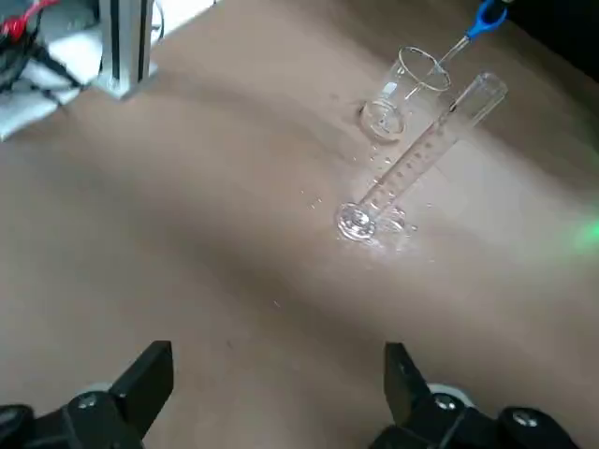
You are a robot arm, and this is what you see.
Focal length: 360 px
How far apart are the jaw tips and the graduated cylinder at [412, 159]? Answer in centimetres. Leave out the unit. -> 31.6
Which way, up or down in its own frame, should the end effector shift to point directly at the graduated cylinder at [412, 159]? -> up
